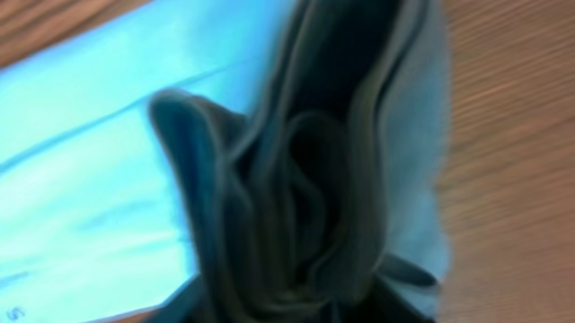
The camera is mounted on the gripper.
Operator: Give me the depth of the light blue fabric at (96, 255). [centimeters] Digits only.
Robot: 19.3
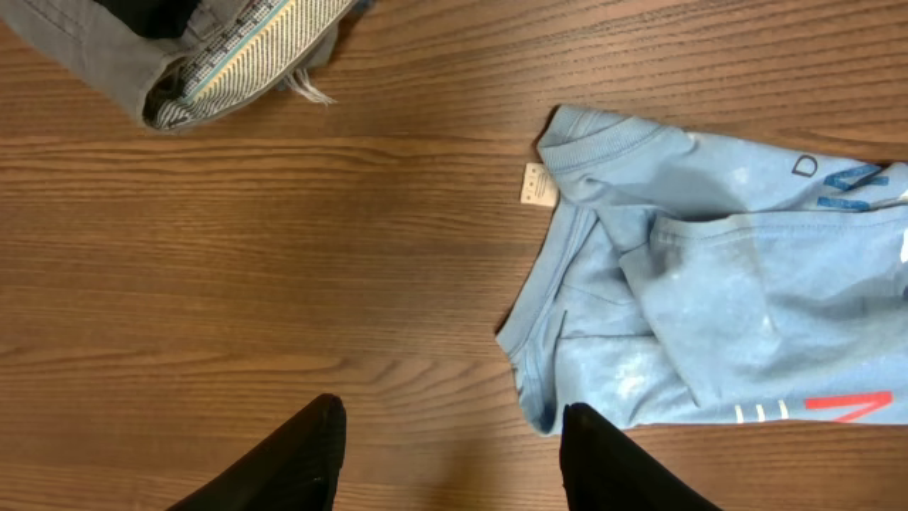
Operator: Give me the depth of the light blue fabric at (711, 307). [centimeters] Digits only.
Robot: 27.2
